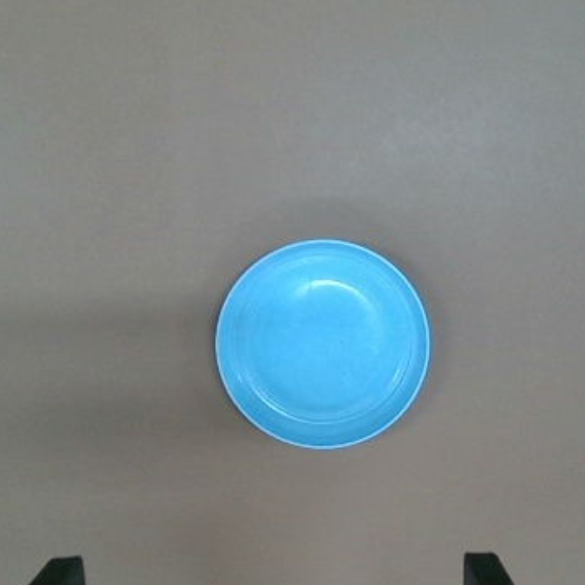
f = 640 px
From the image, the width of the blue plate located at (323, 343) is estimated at 7.9 in.
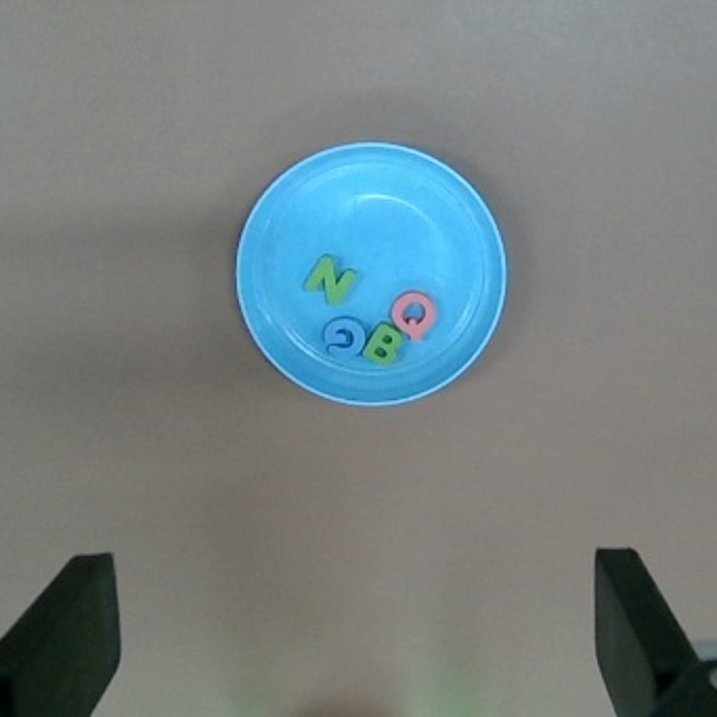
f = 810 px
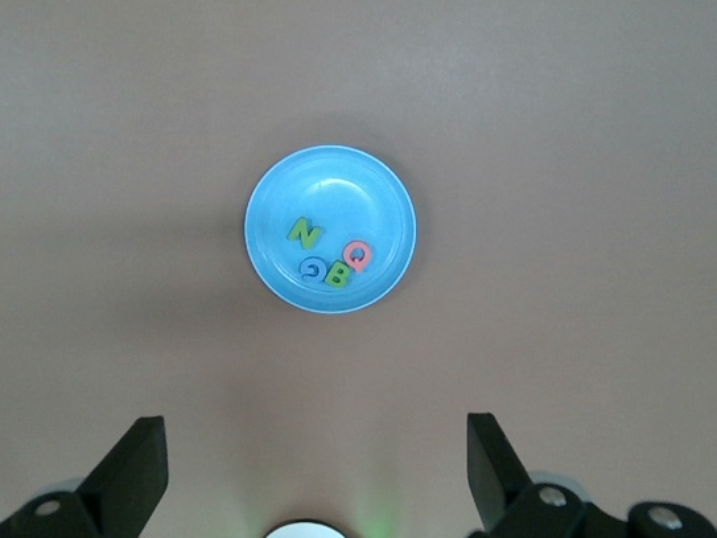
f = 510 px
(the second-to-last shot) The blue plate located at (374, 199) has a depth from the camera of 23.8 in.
